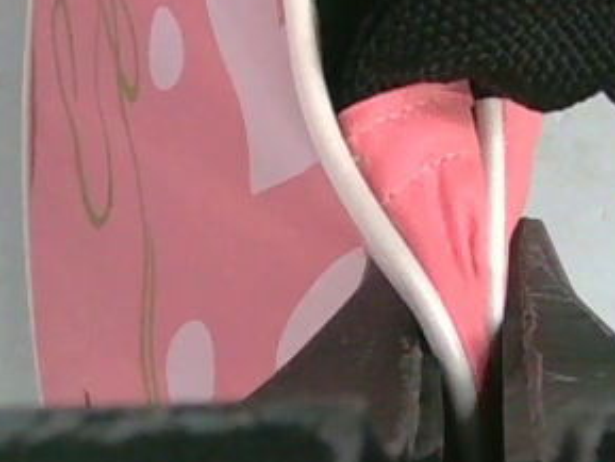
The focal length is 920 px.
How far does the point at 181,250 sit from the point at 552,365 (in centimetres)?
11.8

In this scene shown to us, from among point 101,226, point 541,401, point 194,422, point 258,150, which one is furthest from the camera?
point 101,226

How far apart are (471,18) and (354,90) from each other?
1.4 cm

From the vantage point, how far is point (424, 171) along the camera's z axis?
0.093 meters

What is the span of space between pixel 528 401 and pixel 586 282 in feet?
0.708

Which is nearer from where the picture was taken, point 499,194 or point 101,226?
point 499,194

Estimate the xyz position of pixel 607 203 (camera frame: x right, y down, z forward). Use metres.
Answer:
(0.094, -0.008, 0.278)

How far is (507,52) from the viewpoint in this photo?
0.089m

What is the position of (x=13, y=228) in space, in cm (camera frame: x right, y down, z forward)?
(-9.0, -0.2, 31.4)

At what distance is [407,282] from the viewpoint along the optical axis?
0.091 metres

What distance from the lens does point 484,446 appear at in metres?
0.084

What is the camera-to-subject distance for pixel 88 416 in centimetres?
3.8

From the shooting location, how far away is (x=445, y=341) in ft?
0.296

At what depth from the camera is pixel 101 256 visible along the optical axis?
234mm

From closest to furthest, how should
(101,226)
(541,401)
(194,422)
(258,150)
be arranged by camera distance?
(194,422) < (541,401) < (258,150) < (101,226)

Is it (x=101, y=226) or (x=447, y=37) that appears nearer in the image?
(x=447, y=37)

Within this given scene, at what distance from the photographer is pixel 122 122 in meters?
0.213

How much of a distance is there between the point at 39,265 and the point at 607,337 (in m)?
0.233

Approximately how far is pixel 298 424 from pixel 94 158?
19.8 cm

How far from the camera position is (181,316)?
19.5 centimetres

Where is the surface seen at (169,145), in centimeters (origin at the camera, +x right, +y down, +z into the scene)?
(-2.7, -1.8, 19.3)

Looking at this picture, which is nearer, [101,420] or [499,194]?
[101,420]
